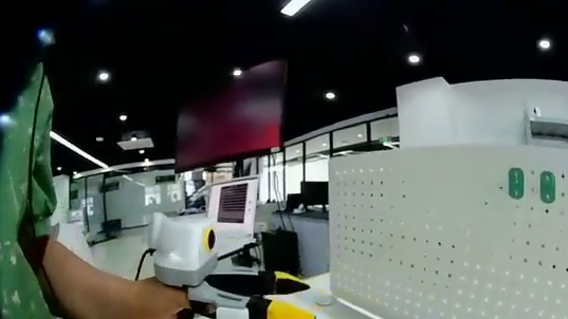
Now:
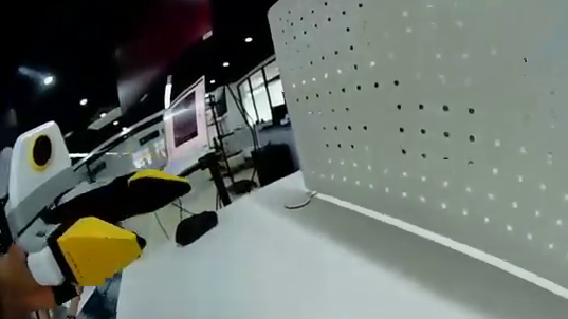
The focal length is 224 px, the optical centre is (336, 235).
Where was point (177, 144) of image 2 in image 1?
[220, 220]
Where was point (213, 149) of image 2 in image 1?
[255, 239]
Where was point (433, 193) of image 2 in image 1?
[412, 310]
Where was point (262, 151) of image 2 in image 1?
[273, 233]
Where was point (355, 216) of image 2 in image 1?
[365, 317]
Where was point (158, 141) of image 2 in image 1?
[171, 185]
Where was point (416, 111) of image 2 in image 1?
[409, 267]
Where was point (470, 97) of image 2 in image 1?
[437, 265]
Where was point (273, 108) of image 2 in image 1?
[289, 194]
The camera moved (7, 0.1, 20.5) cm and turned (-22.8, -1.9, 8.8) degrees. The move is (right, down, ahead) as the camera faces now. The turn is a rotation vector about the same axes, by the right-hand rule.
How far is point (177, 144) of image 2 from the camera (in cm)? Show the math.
Same point in image 1: (220, 220)
Lens distortion: too large to triangulate
Estimated depth ≈ 60.0 cm
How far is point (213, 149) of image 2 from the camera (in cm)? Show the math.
Same point in image 1: (255, 239)
Lens distortion: too large to triangulate
Estimated depth ≈ 55.4 cm
